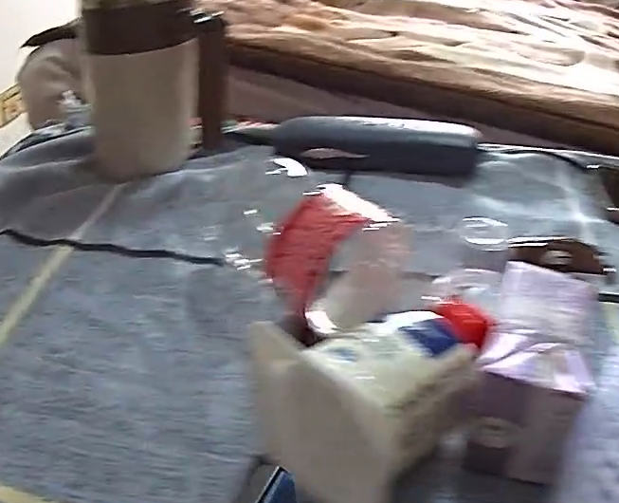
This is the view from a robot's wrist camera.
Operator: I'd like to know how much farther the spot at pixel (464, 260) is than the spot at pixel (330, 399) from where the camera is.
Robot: about 5 inches
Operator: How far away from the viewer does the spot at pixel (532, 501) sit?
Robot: about 7 inches
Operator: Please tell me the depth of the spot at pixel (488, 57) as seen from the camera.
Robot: about 36 inches
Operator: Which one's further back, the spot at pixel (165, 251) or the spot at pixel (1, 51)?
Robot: the spot at pixel (1, 51)
